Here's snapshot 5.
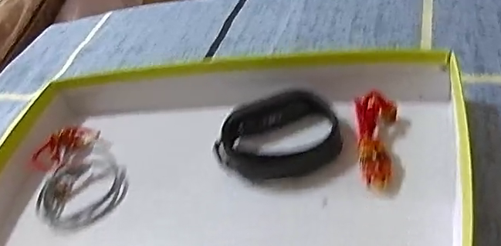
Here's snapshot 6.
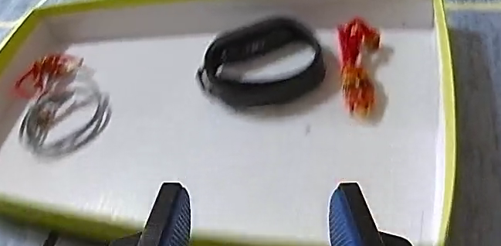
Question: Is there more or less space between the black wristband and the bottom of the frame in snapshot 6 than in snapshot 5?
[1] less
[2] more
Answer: [2] more

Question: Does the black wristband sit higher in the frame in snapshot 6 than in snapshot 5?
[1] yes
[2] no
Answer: [1] yes

